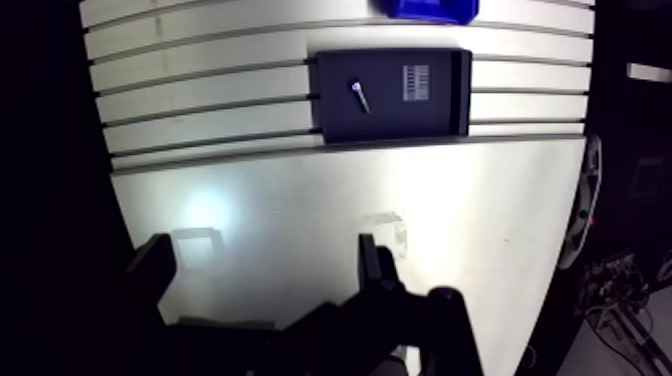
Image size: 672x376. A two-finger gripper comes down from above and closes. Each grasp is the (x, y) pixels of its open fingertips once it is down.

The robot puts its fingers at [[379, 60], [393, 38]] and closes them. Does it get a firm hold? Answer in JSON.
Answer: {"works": false, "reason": "off_balance"}

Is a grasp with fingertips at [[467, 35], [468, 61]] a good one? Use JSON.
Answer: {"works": false, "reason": "finger_hits_object"}

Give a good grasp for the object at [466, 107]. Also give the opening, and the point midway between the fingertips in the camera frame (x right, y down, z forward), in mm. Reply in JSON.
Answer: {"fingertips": [[393, 39], [394, 60]], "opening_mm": 29, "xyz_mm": [84, -201, 487]}

